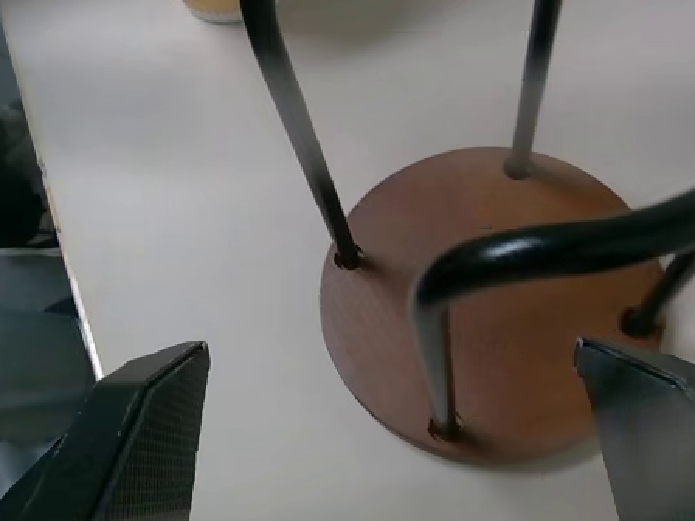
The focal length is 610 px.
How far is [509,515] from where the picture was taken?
164 mm

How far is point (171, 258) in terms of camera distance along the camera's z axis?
220 mm

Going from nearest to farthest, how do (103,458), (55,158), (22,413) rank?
(103,458) → (55,158) → (22,413)

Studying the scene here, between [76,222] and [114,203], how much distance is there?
1.6 centimetres

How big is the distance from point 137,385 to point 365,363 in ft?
0.393

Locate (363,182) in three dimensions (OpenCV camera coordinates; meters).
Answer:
(0.006, -0.027, 0.218)

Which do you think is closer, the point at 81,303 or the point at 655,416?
the point at 655,416

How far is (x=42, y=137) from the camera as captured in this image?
25.4 centimetres

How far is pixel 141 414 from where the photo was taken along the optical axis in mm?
70

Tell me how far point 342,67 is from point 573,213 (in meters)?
0.105

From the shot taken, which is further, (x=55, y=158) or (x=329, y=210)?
(x=55, y=158)

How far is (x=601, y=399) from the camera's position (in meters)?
0.095

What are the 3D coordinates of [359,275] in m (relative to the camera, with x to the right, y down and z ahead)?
(0.004, 0.005, 0.202)

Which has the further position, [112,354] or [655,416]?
[112,354]

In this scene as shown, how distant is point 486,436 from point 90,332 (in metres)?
0.137

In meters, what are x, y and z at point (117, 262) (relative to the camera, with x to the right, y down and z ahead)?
(-0.084, 0.001, 0.223)

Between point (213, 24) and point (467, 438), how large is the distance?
198 mm

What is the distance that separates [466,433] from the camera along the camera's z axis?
17.5cm

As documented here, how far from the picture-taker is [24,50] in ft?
0.907

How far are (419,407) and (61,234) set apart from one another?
0.495 feet

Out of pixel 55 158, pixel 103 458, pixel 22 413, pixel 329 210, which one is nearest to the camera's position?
pixel 103 458

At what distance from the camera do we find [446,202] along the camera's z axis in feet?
0.681

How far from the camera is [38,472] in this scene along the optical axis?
0.065 m
